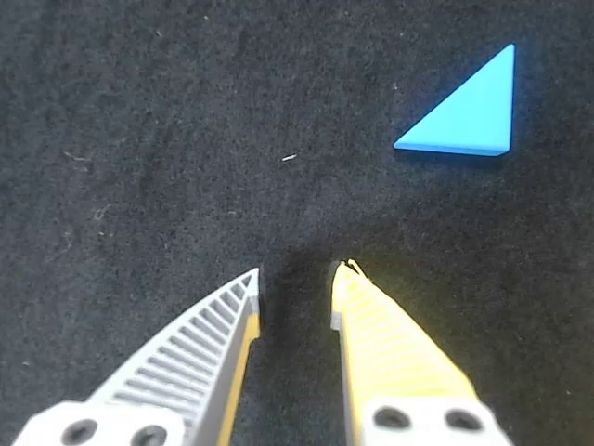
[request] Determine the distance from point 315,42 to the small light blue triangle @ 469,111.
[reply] Estimated: 2.0 inches.
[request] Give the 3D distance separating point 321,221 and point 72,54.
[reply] My estimate is 3.7 inches.
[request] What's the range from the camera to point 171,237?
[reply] About 5.2 inches from the camera.
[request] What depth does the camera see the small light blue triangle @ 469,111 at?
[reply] Its depth is about 5.0 inches.
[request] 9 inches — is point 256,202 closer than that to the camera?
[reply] yes
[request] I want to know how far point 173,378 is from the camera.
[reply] It's about 3.3 inches away.
